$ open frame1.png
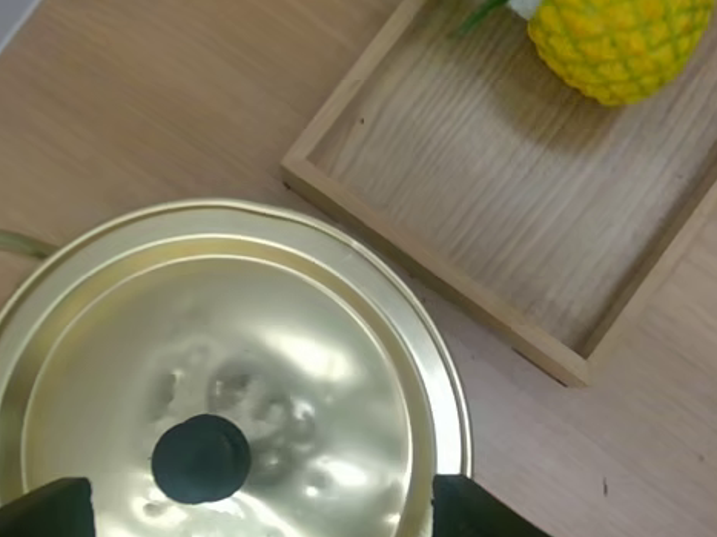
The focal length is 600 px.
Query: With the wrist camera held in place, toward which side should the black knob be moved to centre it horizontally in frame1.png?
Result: right
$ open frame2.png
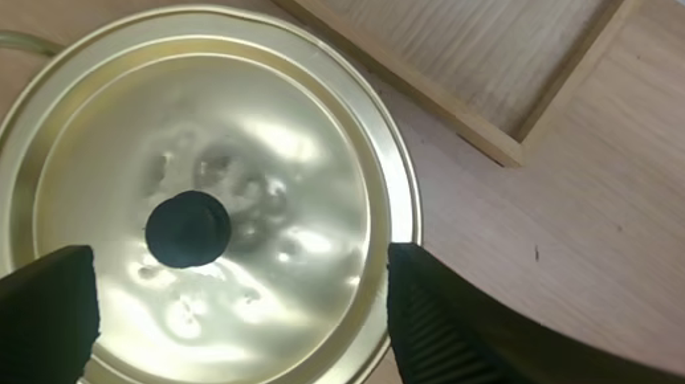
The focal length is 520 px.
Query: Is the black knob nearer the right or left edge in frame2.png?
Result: left
